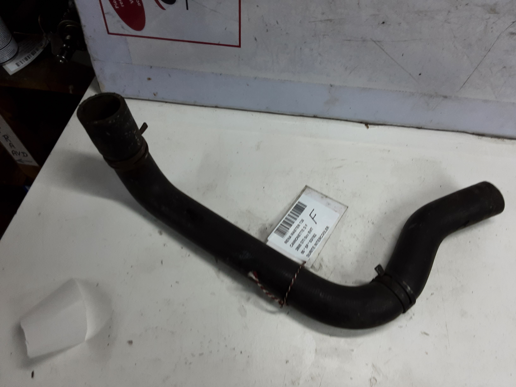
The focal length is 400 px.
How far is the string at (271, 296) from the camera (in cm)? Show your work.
Opposite edges: (247, 274), (298, 273)
Real size ≈ 6.1 cm
Size in pixels = sqrt((298 - 247)^2 + (274 - 273)^2) = 51 px
Distance = focal length * real size / size in pixels = 400 * 6.1 / 51 = 47.8 cm
